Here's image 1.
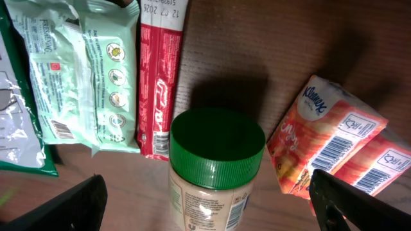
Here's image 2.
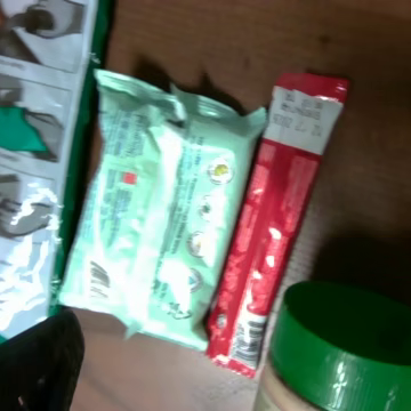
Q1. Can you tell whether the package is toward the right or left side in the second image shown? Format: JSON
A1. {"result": "right"}

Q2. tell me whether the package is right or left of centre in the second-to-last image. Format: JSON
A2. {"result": "right"}

